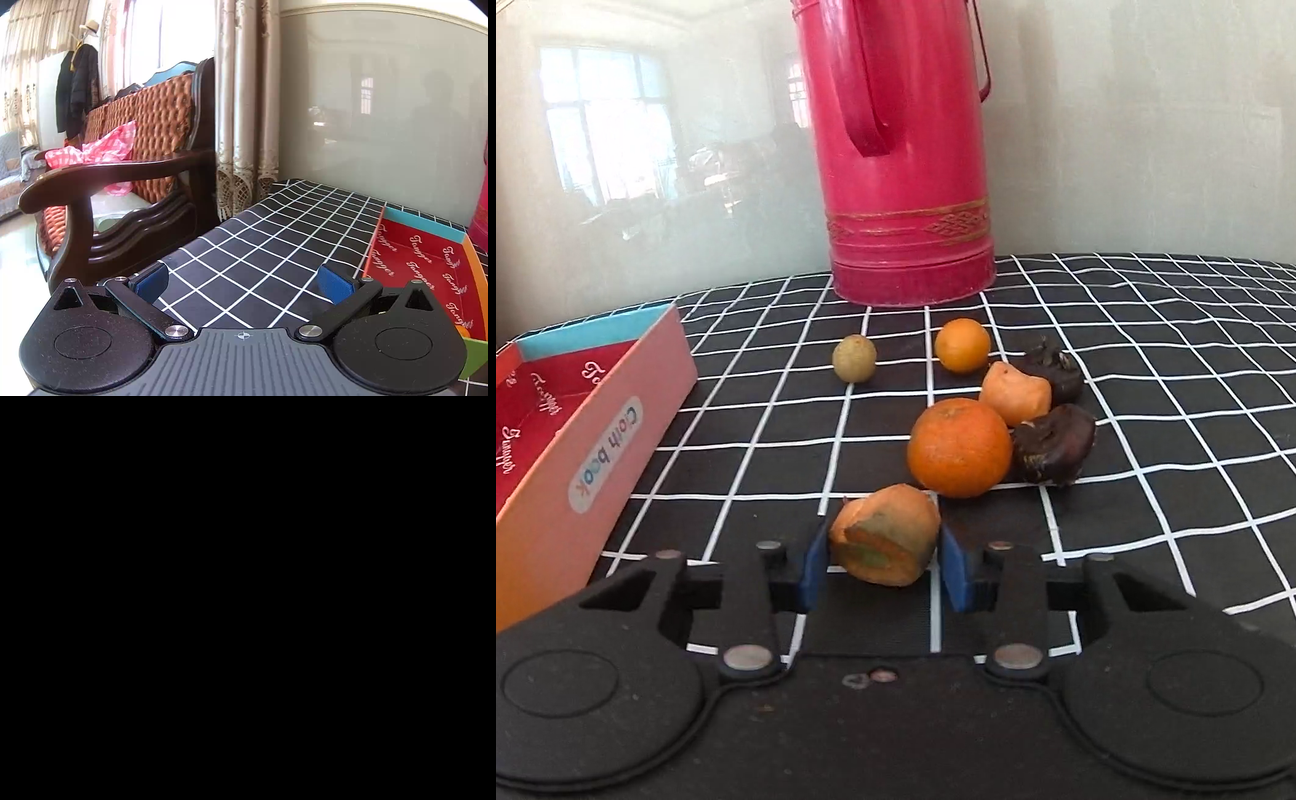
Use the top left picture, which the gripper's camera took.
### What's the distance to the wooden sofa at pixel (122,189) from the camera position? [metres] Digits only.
0.816

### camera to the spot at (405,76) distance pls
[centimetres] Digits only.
37.6

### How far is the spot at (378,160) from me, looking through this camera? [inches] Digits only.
19.5

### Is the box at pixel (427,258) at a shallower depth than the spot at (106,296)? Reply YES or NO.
NO

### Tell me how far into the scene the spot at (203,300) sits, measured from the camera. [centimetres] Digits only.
22.4

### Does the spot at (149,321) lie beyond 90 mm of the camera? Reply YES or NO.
NO

